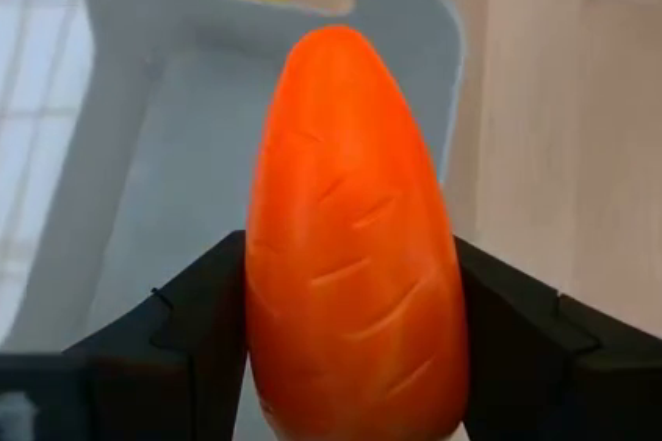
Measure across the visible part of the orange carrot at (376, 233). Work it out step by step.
Actual span ≈ 3.5 cm
Edge pixels: (247, 237), (449, 232)
Span in pixels = √((449 − 247)² + (237 − 232)²) = 202 px
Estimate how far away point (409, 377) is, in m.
0.079
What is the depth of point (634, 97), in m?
0.256
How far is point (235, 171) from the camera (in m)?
0.250
